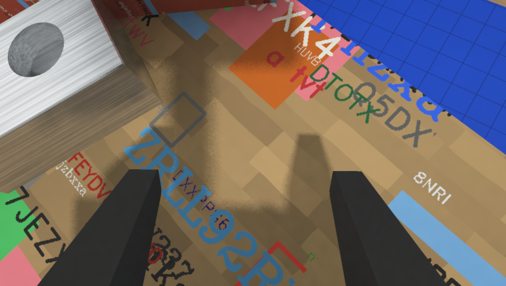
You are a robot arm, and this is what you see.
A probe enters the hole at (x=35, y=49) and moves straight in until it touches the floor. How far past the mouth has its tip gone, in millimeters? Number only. 11
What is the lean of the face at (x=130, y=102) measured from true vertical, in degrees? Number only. 0
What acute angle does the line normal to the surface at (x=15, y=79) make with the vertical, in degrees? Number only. 0
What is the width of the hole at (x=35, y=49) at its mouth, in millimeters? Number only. 21
